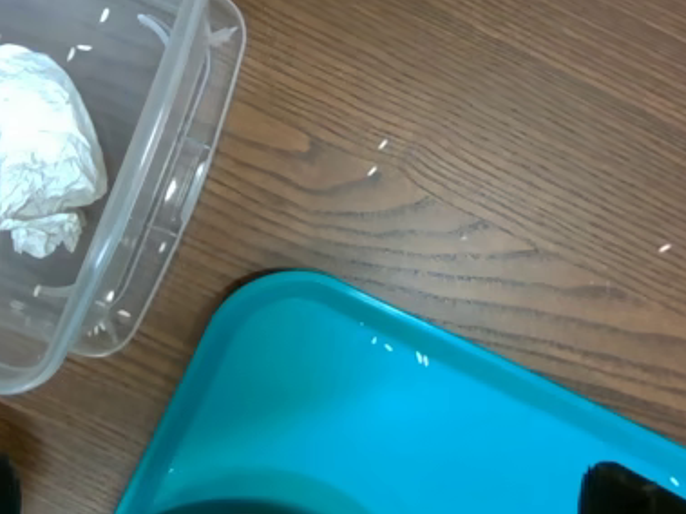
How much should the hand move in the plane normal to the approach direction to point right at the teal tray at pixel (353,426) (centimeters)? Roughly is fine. It's 3 centimeters right and 13 centimeters down in the gripper's frame.
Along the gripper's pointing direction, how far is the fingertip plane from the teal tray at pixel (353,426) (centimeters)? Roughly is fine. The teal tray at pixel (353,426): 17 centimeters.
